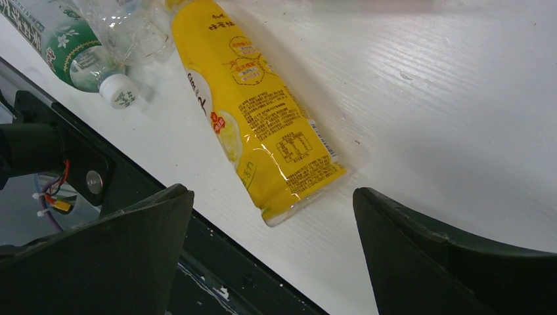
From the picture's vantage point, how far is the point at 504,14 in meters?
0.172

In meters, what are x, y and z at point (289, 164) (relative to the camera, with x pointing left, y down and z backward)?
(-0.008, 0.005, -0.171)

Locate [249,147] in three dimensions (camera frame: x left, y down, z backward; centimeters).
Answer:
(1.7, -0.5, -17.9)

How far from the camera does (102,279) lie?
0.074 meters

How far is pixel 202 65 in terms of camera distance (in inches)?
7.81

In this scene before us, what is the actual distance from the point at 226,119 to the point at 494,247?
15.5cm

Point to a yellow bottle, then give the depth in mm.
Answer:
[263,125], 178 mm

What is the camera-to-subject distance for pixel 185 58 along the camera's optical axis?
0.694 ft

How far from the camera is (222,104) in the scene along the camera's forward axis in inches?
7.42

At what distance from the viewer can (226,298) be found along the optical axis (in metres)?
0.295

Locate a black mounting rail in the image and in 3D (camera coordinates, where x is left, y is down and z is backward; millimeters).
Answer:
(216, 275), at (63, 127, -298)

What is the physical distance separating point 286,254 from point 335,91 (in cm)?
15.1

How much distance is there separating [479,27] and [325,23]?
0.332 feet

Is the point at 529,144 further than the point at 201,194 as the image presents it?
No

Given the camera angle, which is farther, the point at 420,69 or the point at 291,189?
the point at 420,69

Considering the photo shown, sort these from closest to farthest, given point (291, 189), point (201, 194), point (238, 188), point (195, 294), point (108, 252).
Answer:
point (108, 252)
point (291, 189)
point (238, 188)
point (201, 194)
point (195, 294)

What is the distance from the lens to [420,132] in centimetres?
20.0

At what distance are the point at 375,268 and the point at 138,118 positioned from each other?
0.291 metres

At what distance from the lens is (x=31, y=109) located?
0.382 meters
